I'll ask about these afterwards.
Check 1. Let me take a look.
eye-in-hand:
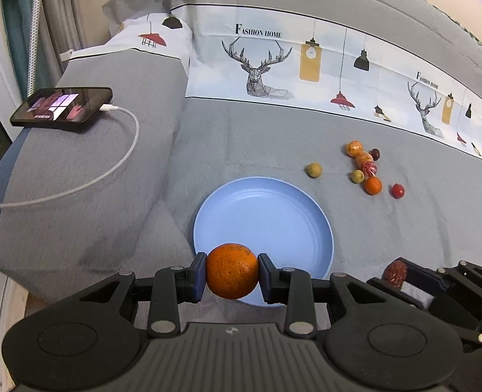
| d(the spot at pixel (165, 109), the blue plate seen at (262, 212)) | 8.5 inches |
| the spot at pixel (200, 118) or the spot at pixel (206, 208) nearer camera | the spot at pixel (206, 208) |
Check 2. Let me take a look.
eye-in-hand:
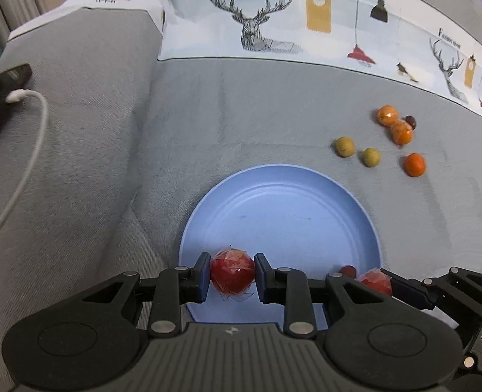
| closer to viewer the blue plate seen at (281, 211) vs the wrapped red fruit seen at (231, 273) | the wrapped red fruit |
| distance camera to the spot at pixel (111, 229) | 6.5 inches |
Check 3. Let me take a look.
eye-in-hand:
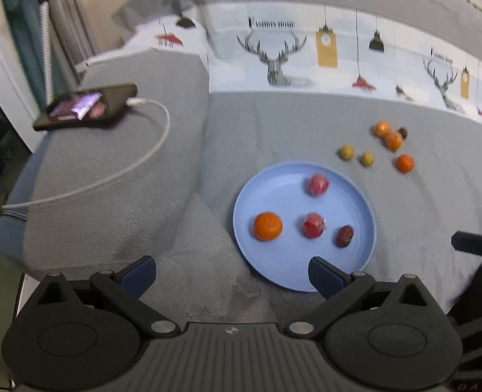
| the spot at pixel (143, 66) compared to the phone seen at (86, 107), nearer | the phone seen at (86, 107) |
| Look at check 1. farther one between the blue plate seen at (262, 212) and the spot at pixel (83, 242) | the blue plate seen at (262, 212) |
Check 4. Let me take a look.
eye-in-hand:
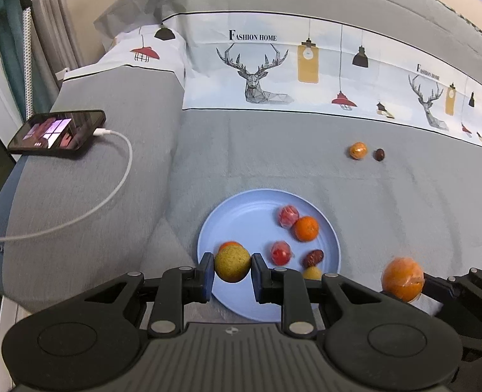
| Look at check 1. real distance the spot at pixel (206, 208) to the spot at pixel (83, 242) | 7.2 inches |
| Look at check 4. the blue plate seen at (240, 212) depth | 14.0 inches |
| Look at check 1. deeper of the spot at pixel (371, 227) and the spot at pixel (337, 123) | the spot at pixel (337, 123) |
